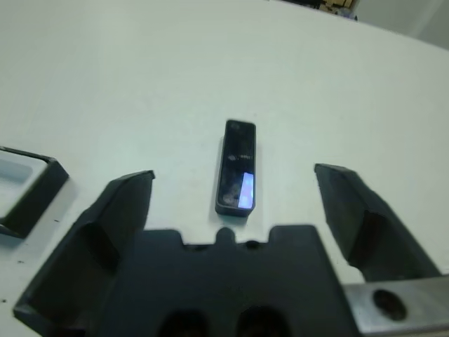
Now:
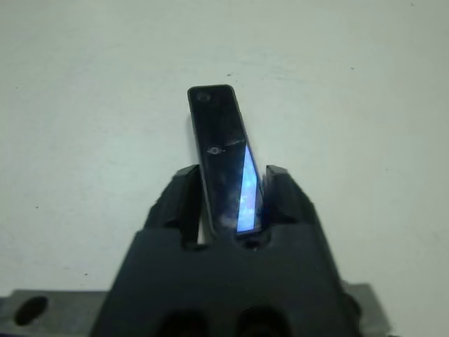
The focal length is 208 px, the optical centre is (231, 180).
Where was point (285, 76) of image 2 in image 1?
[294, 119]
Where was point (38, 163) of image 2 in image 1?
[125, 155]
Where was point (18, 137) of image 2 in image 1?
[109, 136]
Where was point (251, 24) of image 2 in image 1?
[271, 80]
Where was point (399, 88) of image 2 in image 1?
[373, 135]
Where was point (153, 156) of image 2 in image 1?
[204, 160]
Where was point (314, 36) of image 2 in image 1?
[315, 93]
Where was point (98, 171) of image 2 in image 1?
[167, 165]
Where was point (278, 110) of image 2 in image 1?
[288, 140]
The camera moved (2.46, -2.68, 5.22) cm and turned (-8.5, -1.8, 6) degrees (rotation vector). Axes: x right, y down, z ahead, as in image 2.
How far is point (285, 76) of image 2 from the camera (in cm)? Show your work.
Same point in image 1: (294, 119)
Lens distortion: small
Without the rotation = (294, 119) rotated by (8.5, 1.8, -6) degrees = (296, 76)
Shift in x = 296 - 285 = 11 px
Pixels from centre = 296 - 231 = 65 px
Depth = (focal length × move right - pixels from centre × move ahead) / shift = (208 × 2.46 - 65 × 5.22) / 11 = (511.68 - 339.3) / 11 = 172.38 / 11 = 15.7 cm
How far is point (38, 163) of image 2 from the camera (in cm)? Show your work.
Same point in image 1: (125, 155)
Lens distortion: small
Without the rotation = (125, 155) rotated by (8.5, 1.8, -6) degrees = (127, 135)
Shift in x = 127 - 38 = 89 px
Pixels from centre = 127 - 231 = -104 px
Depth = (focal length × move right - pixels from centre × move ahead) / shift = (208 × 2.46 - (-104) × 5.22) / 89 = (511.68 - (-542.88)) / 89 = 1054.56 / 89 = 11.8 cm
